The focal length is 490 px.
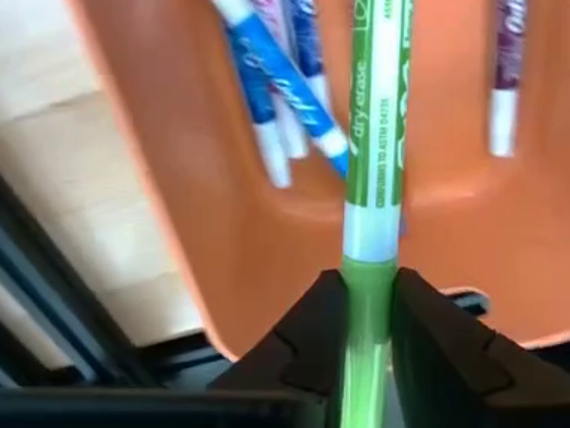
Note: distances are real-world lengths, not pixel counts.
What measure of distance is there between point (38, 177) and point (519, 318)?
20.1 cm

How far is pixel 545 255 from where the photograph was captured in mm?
177

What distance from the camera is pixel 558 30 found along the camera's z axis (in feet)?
0.530

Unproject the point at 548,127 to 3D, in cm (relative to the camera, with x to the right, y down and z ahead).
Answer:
(10.3, -3.4, 18.4)

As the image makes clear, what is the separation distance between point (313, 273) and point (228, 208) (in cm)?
4.3

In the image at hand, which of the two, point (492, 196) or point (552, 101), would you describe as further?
point (492, 196)

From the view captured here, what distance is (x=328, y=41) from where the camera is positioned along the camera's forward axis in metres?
0.181

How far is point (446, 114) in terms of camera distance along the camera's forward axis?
201mm

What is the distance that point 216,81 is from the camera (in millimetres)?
185

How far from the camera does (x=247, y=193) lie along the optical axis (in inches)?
8.40

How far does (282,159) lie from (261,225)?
1.20 inches

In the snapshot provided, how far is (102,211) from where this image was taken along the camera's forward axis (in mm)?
224

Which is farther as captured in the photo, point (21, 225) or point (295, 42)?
point (21, 225)

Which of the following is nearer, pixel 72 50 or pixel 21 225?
pixel 72 50

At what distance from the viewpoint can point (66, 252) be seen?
23.6 cm

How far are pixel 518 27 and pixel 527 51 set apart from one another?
0.039ft

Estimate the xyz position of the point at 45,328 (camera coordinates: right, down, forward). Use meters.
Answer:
(-0.117, 0.056, 0.241)

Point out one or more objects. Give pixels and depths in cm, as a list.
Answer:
- green marker [376,156]: 8.5 cm
